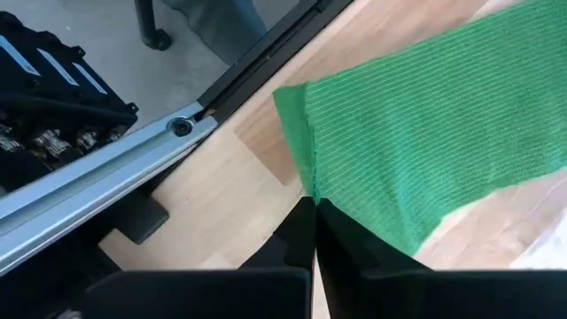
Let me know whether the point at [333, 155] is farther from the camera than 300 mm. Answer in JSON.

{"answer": false}

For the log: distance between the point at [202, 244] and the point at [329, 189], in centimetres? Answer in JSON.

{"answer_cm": 8.4}

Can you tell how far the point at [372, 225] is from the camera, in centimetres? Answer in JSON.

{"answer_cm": 16.4}

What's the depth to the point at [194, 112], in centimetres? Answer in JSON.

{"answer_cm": 16.5}

